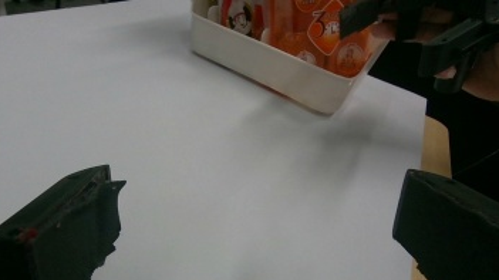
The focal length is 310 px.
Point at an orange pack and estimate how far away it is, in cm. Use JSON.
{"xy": [304, 19], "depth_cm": 33.3}
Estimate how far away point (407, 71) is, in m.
0.540
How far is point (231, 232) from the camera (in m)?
0.204
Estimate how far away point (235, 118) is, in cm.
31.4
